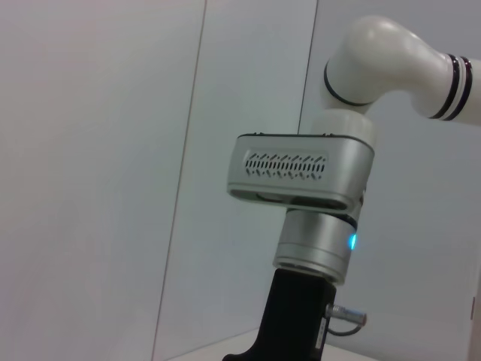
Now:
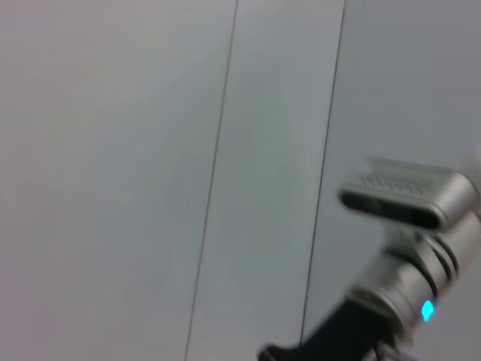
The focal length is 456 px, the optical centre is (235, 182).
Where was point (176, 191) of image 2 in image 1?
[148, 162]
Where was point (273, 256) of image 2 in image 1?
[247, 229]
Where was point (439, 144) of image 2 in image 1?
[411, 120]
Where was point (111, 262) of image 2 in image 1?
[82, 232]
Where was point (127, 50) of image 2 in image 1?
[97, 15]
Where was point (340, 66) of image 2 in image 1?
[317, 41]
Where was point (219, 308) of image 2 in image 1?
[192, 279]
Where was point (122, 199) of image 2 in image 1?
[92, 169]
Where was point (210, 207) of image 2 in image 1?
[184, 180]
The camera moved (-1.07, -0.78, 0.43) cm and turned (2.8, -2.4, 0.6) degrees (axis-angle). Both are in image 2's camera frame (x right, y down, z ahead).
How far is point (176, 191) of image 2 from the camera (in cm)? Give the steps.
Match in image 1: (148, 162)
Lens distortion: small
Without the rotation = (148, 162) rotated by (-2.8, 2.4, -0.6) degrees = (168, 185)
Parallax in x = 168 - 176 = -8 px, too small to triangulate
Depth by eye ~ 63.3 cm
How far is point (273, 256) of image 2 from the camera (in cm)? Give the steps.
Match in image 1: (247, 229)
Lens distortion: small
Without the rotation = (247, 229) rotated by (-2.8, 2.4, -0.6) degrees = (267, 252)
Parallax in x = 267 - 273 = -6 px, too small to triangulate
Depth by eye ~ 88.1 cm
